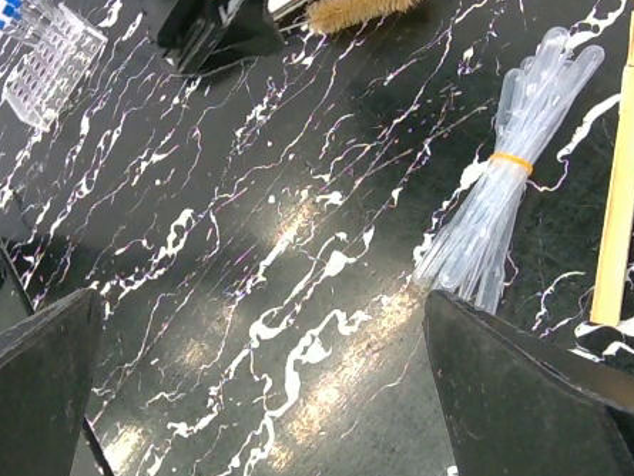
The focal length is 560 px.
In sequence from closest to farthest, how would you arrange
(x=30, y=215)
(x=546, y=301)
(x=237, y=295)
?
(x=546, y=301)
(x=237, y=295)
(x=30, y=215)

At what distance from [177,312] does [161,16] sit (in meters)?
0.243

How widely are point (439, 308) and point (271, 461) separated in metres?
0.277

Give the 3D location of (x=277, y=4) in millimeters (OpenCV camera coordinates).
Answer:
(-35, -201, 476)

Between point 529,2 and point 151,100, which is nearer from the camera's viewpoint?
point 529,2

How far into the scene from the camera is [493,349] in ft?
0.351

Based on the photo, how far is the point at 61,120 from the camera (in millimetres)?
621

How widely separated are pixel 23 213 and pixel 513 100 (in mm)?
538

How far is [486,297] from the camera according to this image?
1.063 feet

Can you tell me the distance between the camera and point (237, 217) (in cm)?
44.6

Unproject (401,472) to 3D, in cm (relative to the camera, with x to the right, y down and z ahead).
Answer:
(4.8, 13.6, 33.1)

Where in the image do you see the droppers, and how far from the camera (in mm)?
(505, 188), 317 mm

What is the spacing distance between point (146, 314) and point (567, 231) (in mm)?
331

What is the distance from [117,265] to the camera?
1.664 ft

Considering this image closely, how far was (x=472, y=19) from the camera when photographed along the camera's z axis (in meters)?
0.383

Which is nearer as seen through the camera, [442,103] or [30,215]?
[442,103]

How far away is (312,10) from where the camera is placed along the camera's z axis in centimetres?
43.4

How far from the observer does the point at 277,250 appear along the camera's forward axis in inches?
16.43
